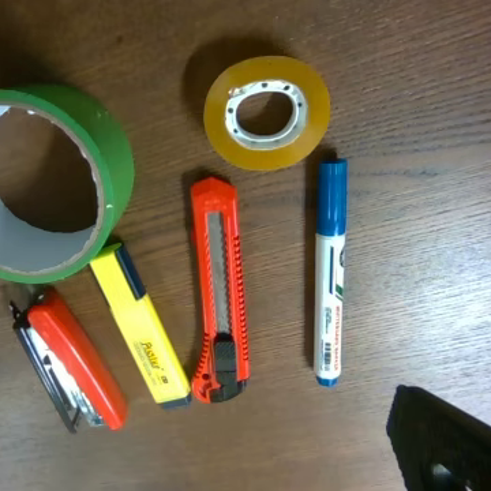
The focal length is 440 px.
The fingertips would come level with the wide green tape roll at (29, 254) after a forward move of 134 mm.
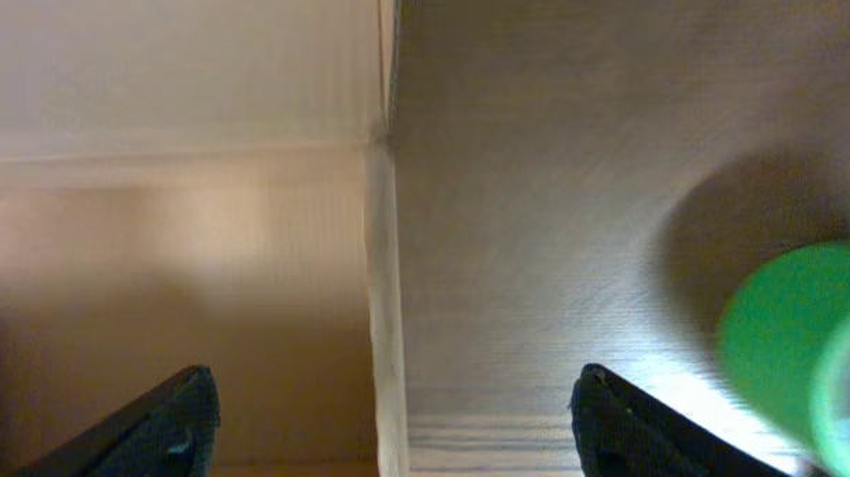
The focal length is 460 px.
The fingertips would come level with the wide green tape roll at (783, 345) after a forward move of 62 mm.
